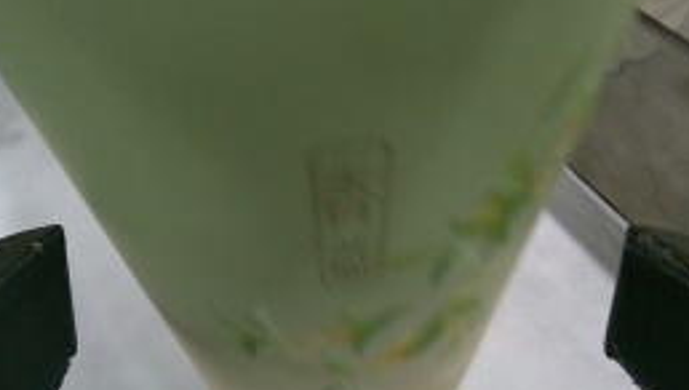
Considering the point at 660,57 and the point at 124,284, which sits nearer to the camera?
the point at 660,57

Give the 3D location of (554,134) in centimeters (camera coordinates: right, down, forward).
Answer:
(2.1, -0.6, 6.1)

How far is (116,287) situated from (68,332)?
5.60 inches

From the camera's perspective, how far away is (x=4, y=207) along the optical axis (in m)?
0.24

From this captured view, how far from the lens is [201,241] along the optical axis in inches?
2.23

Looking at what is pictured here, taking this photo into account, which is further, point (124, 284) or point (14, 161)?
point (14, 161)

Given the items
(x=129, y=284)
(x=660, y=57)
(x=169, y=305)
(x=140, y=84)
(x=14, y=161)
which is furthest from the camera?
(x=14, y=161)

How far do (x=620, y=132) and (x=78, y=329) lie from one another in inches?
8.15

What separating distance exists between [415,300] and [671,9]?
0.24 m

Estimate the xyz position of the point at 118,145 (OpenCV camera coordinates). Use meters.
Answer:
(-0.021, -0.005, 0.052)

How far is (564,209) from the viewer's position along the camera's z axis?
0.23 m

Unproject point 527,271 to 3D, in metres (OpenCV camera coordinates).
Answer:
(0.066, 0.028, 0.220)

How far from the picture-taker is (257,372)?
0.09 meters

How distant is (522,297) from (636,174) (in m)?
0.06

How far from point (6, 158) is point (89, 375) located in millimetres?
122

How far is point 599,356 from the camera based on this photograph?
0.657 ft

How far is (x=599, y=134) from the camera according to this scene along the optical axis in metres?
0.22

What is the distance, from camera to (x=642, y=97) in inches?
7.67

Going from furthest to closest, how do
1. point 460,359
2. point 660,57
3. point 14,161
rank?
1. point 14,161
2. point 660,57
3. point 460,359

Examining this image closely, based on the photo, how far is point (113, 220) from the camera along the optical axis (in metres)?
0.07

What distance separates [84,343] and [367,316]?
176mm

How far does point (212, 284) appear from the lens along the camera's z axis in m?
0.06

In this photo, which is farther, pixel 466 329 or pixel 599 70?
pixel 466 329
